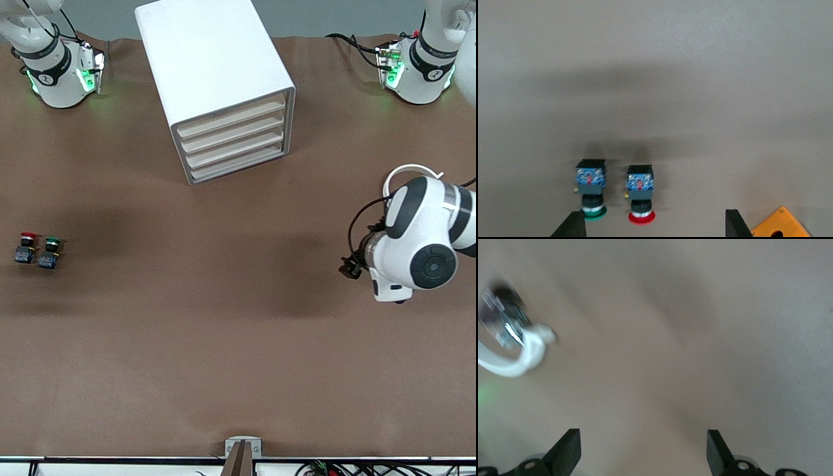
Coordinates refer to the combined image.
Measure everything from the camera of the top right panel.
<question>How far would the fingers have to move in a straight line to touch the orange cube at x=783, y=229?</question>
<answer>Approx. 25.9 centimeters.</answer>
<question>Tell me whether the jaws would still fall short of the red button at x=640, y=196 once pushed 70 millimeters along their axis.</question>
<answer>Yes.</answer>
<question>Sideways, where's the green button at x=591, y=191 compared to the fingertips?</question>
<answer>9.5 centimeters left.</answer>
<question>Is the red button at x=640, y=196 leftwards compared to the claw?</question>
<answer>Yes.</answer>
